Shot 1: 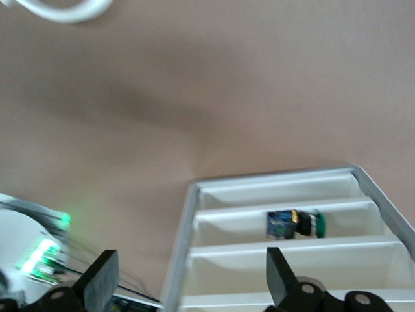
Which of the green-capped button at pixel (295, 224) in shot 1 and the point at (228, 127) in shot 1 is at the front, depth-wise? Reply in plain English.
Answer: The green-capped button at pixel (295, 224) in shot 1, I think.
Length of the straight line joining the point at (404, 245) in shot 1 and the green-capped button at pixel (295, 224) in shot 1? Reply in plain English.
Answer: They're about 12.0 cm apart.
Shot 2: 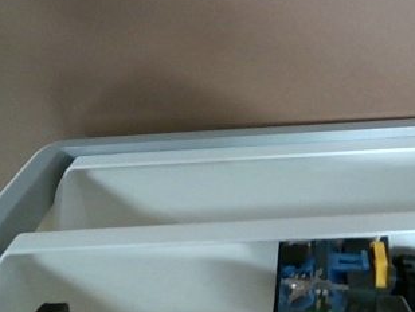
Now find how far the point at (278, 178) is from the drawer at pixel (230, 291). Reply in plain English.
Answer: roughly 7.2 cm
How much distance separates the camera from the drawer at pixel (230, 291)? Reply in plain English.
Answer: It's 20.6 cm away.
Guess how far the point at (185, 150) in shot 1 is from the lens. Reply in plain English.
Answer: About 43.2 cm.
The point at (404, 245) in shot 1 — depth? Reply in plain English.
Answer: The point at (404, 245) in shot 1 sits about 28.5 cm away.
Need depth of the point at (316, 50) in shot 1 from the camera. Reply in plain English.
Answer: That's 33.1 cm.
